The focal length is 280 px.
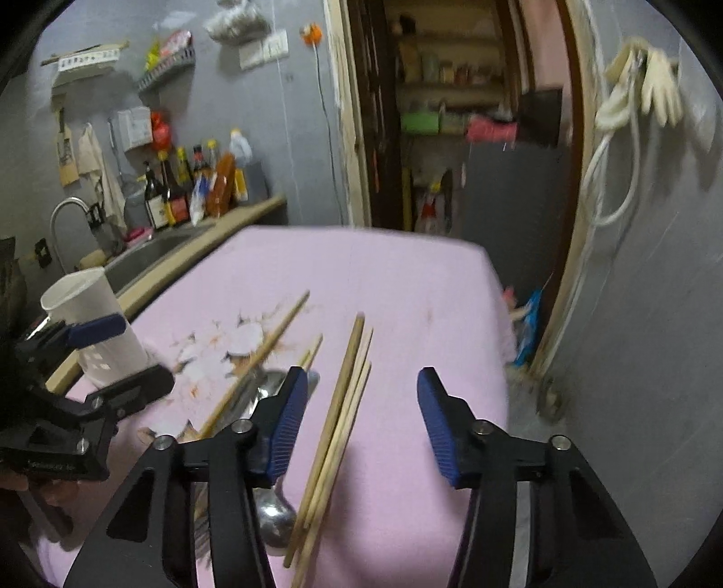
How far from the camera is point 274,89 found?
619 mm

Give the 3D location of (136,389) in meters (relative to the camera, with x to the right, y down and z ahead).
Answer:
(-0.109, 0.043, 0.099)

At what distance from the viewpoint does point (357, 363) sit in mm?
232

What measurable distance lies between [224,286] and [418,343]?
0.937 ft

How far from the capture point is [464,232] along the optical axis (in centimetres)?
112.2

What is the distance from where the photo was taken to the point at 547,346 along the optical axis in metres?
0.89

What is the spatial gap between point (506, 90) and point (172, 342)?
84.30 inches

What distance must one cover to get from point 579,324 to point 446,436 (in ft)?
3.32

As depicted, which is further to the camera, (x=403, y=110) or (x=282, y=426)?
(x=403, y=110)

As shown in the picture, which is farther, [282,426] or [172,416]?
[172,416]

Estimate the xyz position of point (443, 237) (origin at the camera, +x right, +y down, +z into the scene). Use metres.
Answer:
(0.538, -0.411, 1.686)

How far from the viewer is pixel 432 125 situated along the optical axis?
1.49 meters

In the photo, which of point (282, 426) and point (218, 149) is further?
point (218, 149)

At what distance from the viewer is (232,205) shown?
2.555ft

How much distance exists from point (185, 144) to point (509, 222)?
52.70 inches

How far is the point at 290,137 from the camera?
70.6 cm

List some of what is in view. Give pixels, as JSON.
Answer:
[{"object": "faucet", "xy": [72, 201]}]

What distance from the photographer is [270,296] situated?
13.22 inches
